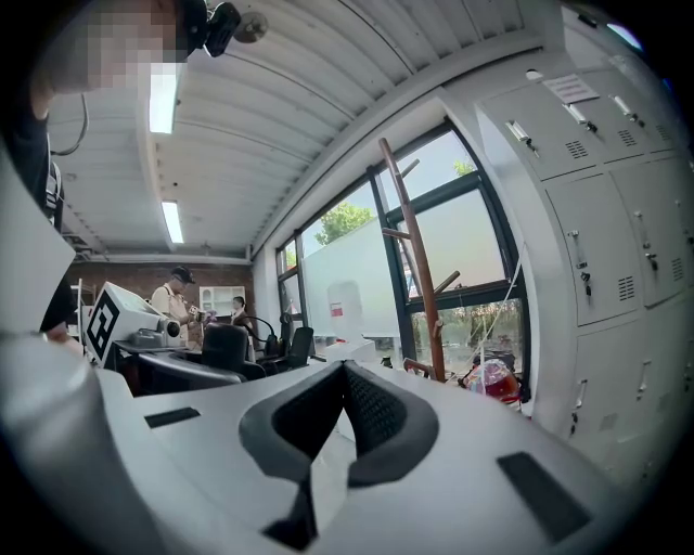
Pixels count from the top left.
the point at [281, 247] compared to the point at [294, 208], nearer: The point at [294, 208]
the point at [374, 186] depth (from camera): 5 feet
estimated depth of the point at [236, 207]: 7 feet
